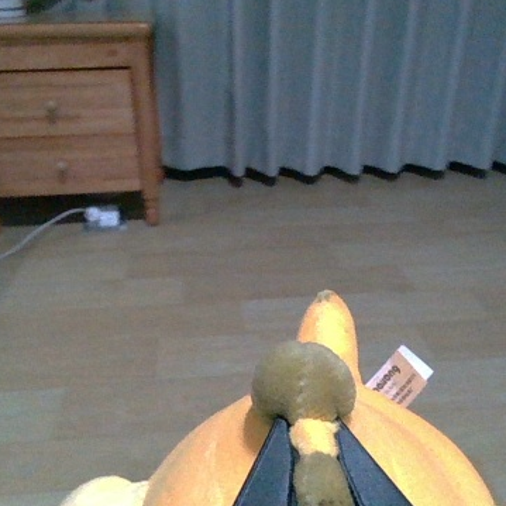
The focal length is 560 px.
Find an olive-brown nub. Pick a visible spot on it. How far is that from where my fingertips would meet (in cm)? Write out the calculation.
Where the fingertips would meet: at (301, 434), depth ≈ 10.0 cm
Olive-brown nub: at (300, 381), depth ≈ 9.5 cm
Forward = object depth − fingertip depth = 9.5 − 10.0 = -0.5 cm
Right of the fingertips ≈ -0.1 cm
Down from the fingertips ≈ -1.0 cm
Distance = √(forward² + right² + down²) = √((-0.5)² + (-0.1)² + (-1.0)²) = 1.1 cm
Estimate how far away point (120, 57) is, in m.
1.324
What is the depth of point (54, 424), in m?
0.888
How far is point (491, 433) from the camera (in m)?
0.881
